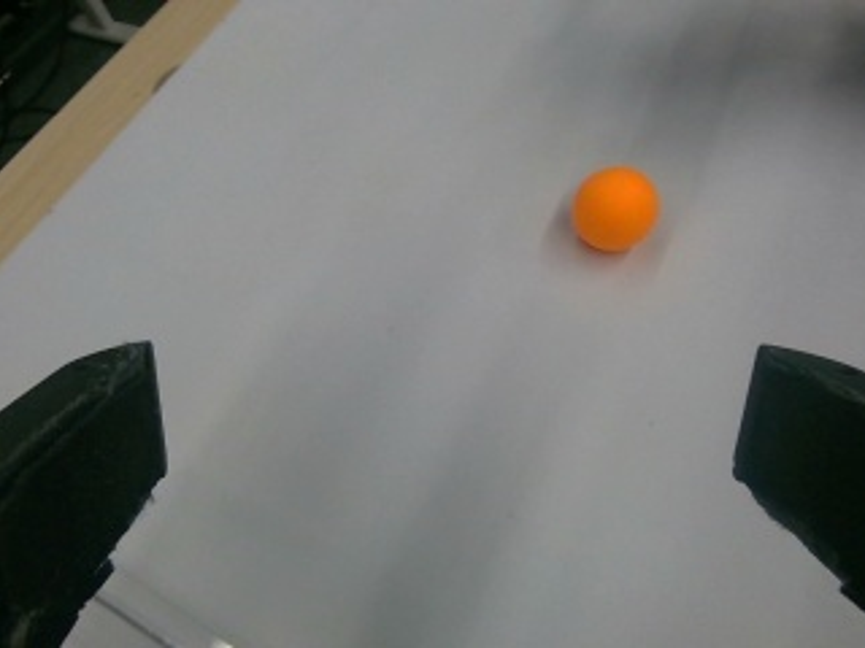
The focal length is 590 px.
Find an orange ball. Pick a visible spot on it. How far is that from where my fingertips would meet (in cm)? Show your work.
Where the fingertips would meet: pixel (447, 363), depth ≈ 11.4 cm
Orange ball: pixel (617, 201), depth ≈ 27.1 cm
Ahead = object depth - fingertip depth = 27.1 - 11.4 = 15.7 cm
Right of the fingertips ≈ 9.2 cm
Down from the fingertips ≈ -6.5 cm
Distance = √(ahead² + right² + down²) = √(15.7² + 9.2² + (-6.5)²) = 19.3 cm
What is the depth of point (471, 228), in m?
0.320
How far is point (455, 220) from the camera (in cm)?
32.4
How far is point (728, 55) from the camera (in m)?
0.353
